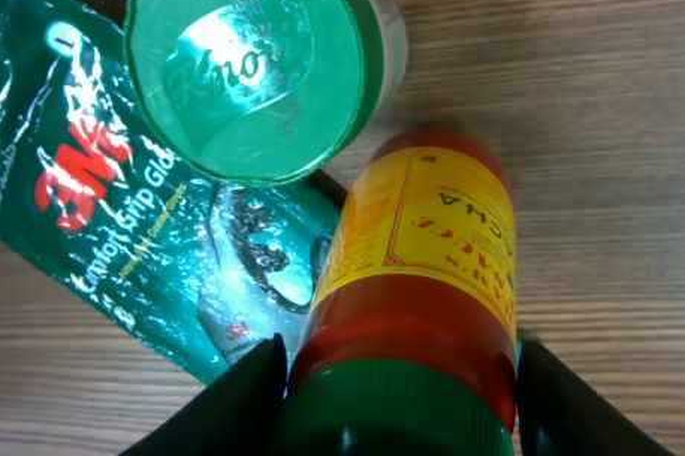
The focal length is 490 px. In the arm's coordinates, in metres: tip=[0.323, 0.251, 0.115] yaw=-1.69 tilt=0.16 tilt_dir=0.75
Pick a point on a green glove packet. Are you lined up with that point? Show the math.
Green glove packet: at (63, 202)
Going straight down, the gripper lands at: (438, 174)
Error right in the picture ≈ -0.177 m
Error up in the picture ≈ -0.018 m
Picture right, in the arm's axes = (cos(yaw), sin(yaw)) = (cos(-1.69), sin(-1.69)) = (-0.119, -0.993)
Picture up, in the arm's axes = (-sin(yaw), cos(yaw)) = (0.993, -0.119)
Move = error right * picture right + error up * picture up = -0.177 * (-0.119, -0.993) + (-0.018) * (0.993, -0.119) = (0.003, 0.178) m
Target = tip + move = (0.323, 0.251) + (0.003, 0.178) = (0.326, 0.429) m
Distance to move = sqrt(0.003^2 + 0.178^2) = 0.178 m
Lined up (within 0.02 m)? 0.178 >= 0.02, so no
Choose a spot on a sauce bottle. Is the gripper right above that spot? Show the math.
Sauce bottle: at (421, 238)
Going straight down, the gripper lands at: (438, 174)
Error right in the picture ≈ 0.003 m
Error up in the picture ≈ 0.020 m (measured parallel to the ground, though from here the point appears below the landing spot)
Picture right, in the arm's axes = (cos(yaw), sin(yaw)) = (cos(-1.69), sin(-1.69)) = (-0.119, -0.993)
Picture up, in the arm's axes = (-sin(yaw), cos(yaw)) = (0.993, -0.119)
Move = error right * picture right + error up * picture up = 0.003 * (-0.119, -0.993) + 0.020 * (0.993, -0.119) = (0.020, -0.005) m
Target = tip + move = (0.323, 0.251) + (0.020, -0.005) = (0.343, 0.246) m
Distance to move = sqrt(0.020^2 + (-0.005)^2) = 0.021 m
Lined up (within 0.02 m)? 0.021 >= 0.02, so no
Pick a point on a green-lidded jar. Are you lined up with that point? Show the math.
Green-lidded jar: at (249, 54)
Going straight down, the gripper lands at: (438, 174)
Error right in the picture ≈ -0.046 m
Error up in the picture ≈ 0.056 m
Picture right, in the arm's axes = (cos(yaw), sin(yaw)) = (cos(-1.69), sin(-1.69)) = (-0.119, -0.993)
Picture up, in the arm's axes = (-sin(yaw), cos(yaw)) = (0.993, -0.119)
Move = error right * picture right + error up * picture up = -0.046 * (-0.119, -0.993) + 0.056 * (0.993, -0.119) = (0.061, 0.039) m
Target = tip + move = (0.323, 0.251) + (0.061, 0.039) = (0.384, 0.290) m
Distance to move = sqrt(0.061^2 + 0.039^2) = 0.072 m
Lined up (within 0.02 m)? 0.072 >= 0.02, so no
